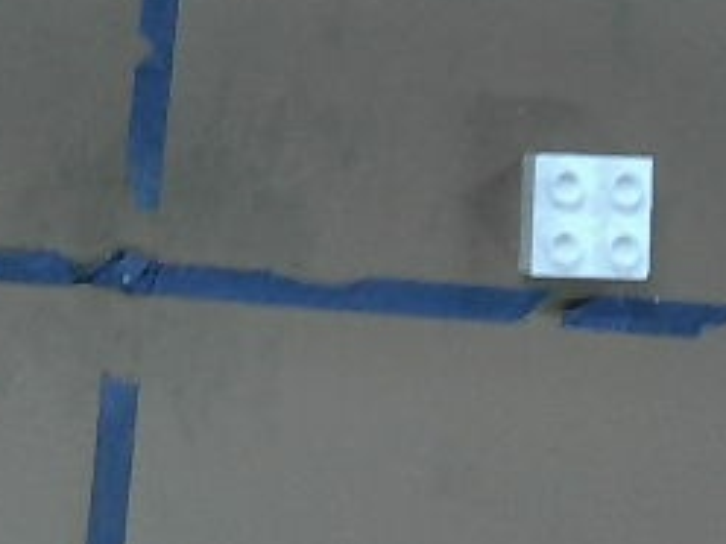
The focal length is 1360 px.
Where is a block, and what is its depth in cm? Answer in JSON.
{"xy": [584, 203], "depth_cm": 35.9}
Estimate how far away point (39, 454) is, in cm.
37.0
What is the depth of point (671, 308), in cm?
38.3
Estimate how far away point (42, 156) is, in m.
0.37
